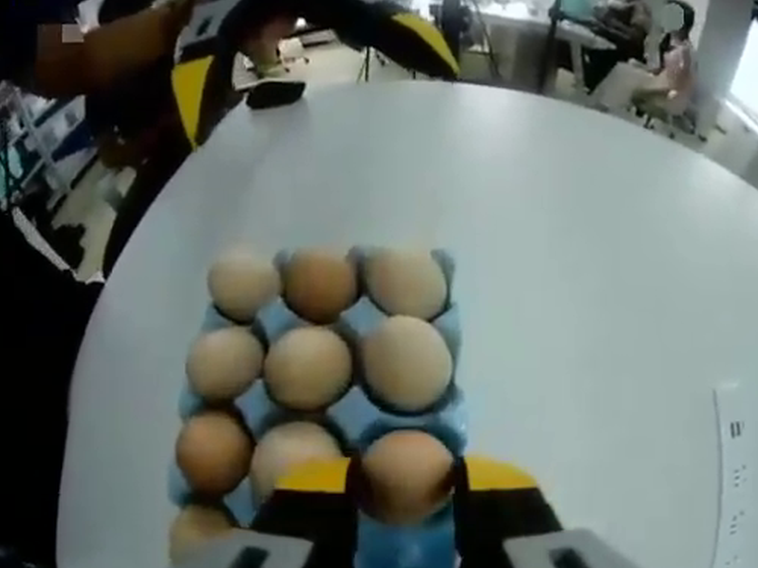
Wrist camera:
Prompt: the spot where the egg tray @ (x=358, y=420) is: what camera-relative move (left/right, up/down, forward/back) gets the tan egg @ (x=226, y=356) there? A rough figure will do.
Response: Right 64 mm / down 25 mm / back 3 mm.

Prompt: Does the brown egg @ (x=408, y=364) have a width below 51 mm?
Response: Yes.

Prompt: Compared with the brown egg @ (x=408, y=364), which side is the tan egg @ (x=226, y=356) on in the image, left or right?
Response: Left.

